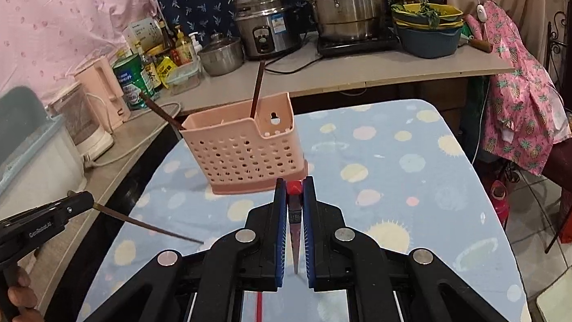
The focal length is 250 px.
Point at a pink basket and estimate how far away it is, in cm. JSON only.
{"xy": [240, 153], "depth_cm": 39.4}
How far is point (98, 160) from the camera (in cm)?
54.5
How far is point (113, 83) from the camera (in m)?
0.650
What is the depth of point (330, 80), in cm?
67.9
